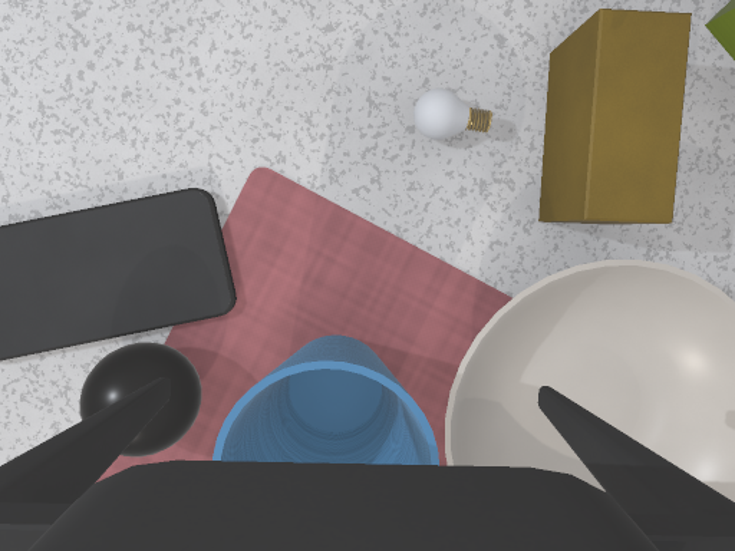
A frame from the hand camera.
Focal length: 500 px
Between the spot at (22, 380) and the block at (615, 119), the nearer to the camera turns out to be the block at (615, 119).
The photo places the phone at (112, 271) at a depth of 0.270 meters.
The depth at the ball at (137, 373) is 0.234 meters.
